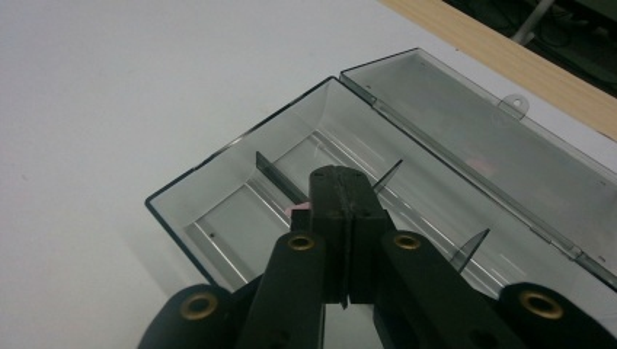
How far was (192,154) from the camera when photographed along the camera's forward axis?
20.0 cm

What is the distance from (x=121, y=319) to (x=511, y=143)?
26.9 cm

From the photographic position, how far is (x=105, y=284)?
15.7 centimetres

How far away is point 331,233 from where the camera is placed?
80 millimetres

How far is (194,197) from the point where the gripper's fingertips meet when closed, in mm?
80

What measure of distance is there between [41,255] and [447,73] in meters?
0.300

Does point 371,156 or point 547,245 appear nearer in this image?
point 547,245

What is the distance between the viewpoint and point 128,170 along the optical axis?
0.190 meters

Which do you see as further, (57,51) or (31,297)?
(57,51)

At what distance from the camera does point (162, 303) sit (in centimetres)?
15.5

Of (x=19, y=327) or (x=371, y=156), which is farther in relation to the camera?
(x=371, y=156)

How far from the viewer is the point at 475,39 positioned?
1.023 feet

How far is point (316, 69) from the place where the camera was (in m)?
0.253

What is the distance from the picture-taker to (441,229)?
0.614 ft

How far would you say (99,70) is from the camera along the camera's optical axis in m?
0.229

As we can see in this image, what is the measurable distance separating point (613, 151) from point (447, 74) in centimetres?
13.3

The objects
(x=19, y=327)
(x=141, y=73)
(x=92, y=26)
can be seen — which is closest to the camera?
(x=19, y=327)

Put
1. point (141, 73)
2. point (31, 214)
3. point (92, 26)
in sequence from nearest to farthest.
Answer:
1. point (31, 214)
2. point (141, 73)
3. point (92, 26)

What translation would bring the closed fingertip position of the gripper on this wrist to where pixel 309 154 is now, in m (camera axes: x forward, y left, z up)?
(0.094, 0.008, 0.019)

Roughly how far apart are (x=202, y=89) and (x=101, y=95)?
6.8cm

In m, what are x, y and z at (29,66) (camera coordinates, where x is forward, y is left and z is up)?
(0.224, 0.199, 0.077)

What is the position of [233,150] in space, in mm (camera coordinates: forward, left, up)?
(157, 37, 12)

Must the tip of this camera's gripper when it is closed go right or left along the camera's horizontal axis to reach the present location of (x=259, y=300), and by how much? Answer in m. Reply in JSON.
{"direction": "left", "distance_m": 0.017}

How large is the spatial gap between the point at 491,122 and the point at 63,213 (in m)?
0.289

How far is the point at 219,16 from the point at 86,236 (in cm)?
20.5

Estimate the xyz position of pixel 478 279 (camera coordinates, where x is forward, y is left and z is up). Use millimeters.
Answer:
(173, -94, -58)

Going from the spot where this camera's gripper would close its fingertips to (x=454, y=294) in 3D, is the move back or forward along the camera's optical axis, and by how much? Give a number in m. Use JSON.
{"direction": "back", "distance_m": 0.057}
